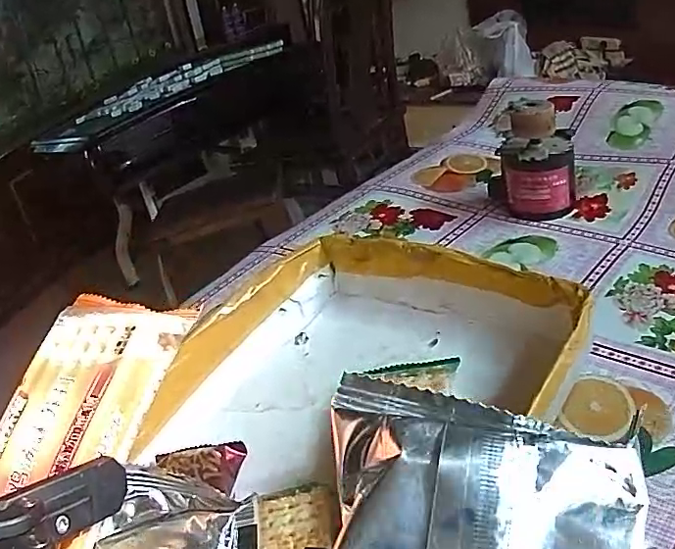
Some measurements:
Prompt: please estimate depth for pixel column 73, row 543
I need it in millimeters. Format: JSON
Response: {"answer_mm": 160}

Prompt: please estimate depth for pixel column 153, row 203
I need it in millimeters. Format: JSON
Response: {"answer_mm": 1925}

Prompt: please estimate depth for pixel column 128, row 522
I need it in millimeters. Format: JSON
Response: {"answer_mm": 232}

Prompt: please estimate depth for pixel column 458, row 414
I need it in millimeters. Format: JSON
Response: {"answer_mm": 114}

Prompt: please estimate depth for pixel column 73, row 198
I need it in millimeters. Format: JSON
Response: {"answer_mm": 2781}

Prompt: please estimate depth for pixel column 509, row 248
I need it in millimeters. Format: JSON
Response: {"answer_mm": 419}

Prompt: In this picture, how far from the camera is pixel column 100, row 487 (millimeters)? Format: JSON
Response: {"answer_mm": 169}

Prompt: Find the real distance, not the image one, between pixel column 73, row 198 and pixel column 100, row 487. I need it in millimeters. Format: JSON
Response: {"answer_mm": 2927}

